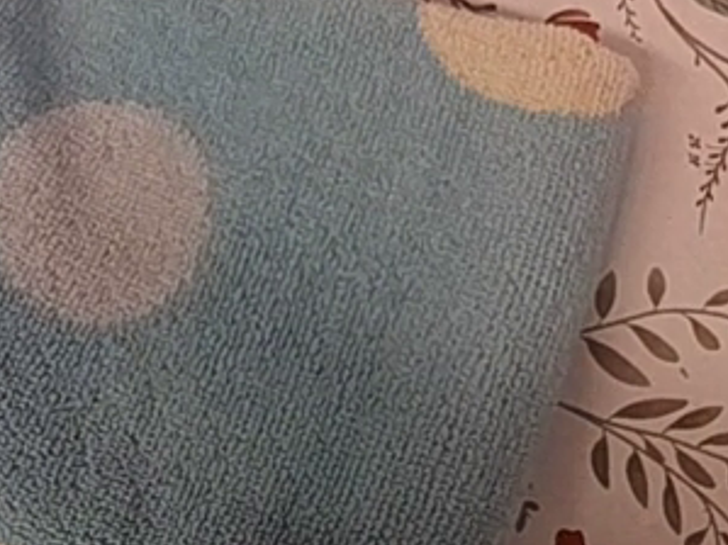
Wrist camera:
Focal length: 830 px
Which has the larger distance to the camera, the point at (634, 42) or the point at (346, 543)? Reply in plain English. -> The point at (634, 42) is farther.
camera to the point at (415, 142) distance pls
No need to be exact. Reply in plain English. -> Roughly 6 inches.
Checking: how far is the point at (122, 351) from my camera right now? No need to be exact. Reply in plain English. -> It's roughly 5 inches from the lens.
How far away from the viewer does the point at (147, 200) sit? No need to be exact. Reply in plain English. -> Approximately 6 inches.
